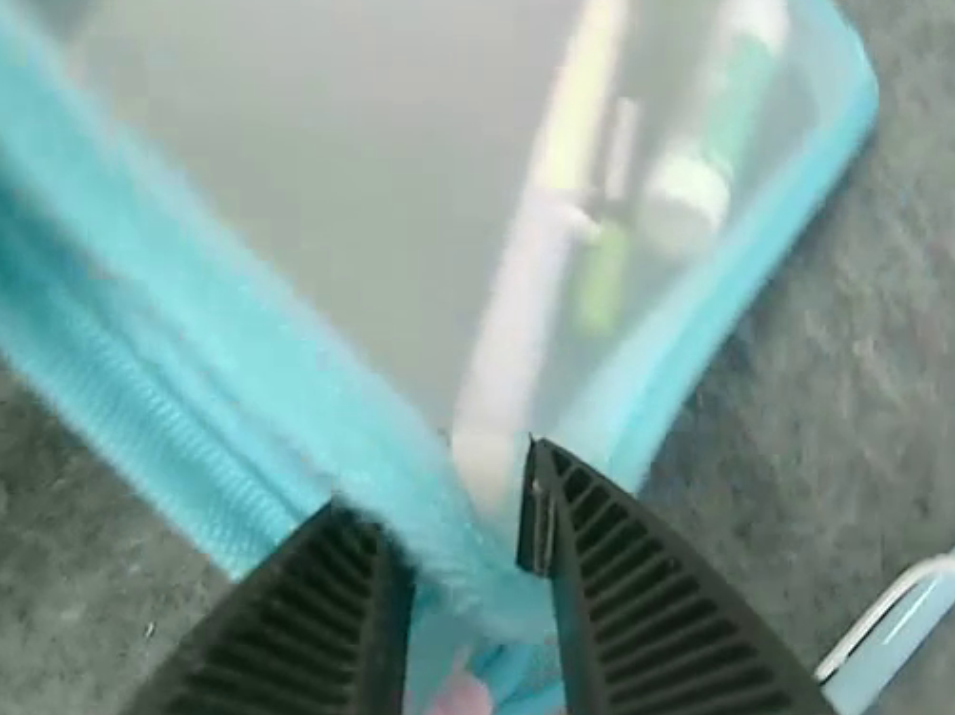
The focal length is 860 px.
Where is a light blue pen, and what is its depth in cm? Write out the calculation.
Position in the image: (896, 615)
Endpoints: (879, 596), (927, 636)
Size in the image = √((927 - 879)² + (636 - 596)²) = 62 px
Physical size ≈ 1.6 cm
Distance = focal length × physical size / size in the image = 860 × 1.6 / 62 = 22.2 cm
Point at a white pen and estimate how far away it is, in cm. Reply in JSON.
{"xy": [548, 248], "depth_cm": 20.4}
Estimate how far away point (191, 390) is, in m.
0.122
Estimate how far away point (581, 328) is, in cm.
20.2
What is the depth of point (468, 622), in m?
0.127
